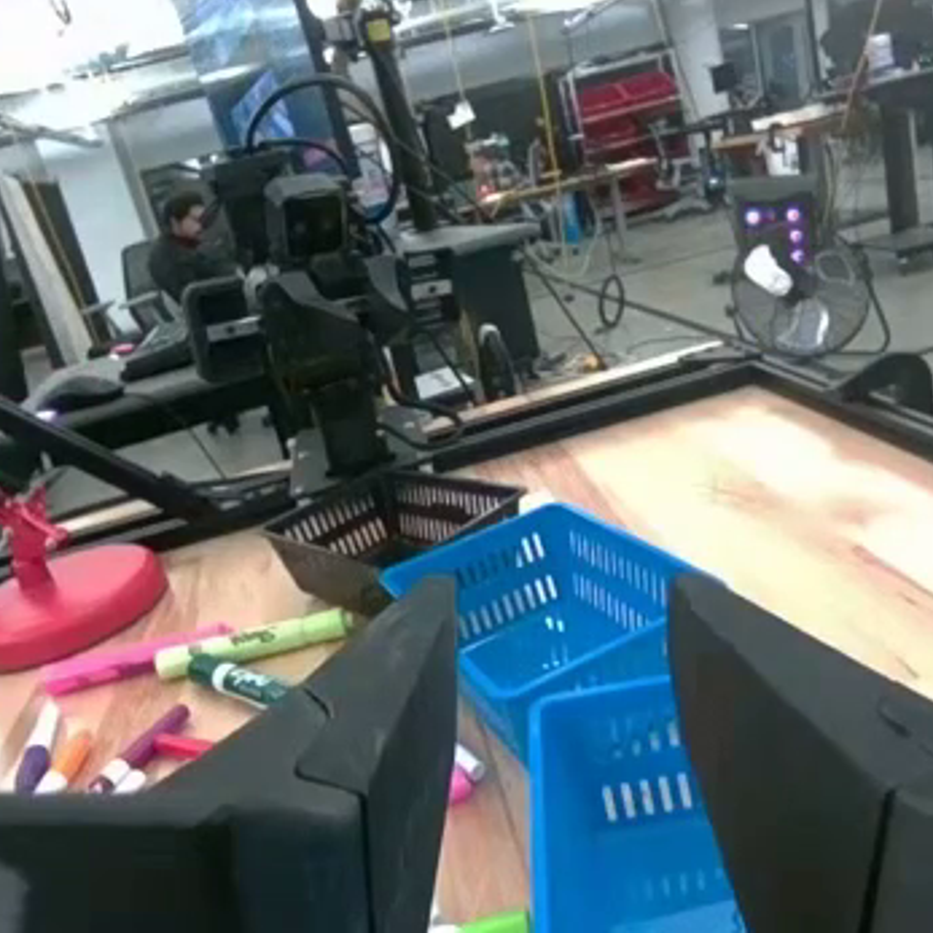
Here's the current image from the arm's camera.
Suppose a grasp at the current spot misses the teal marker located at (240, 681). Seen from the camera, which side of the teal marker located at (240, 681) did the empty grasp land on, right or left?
Right
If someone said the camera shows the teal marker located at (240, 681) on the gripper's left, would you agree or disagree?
Agree
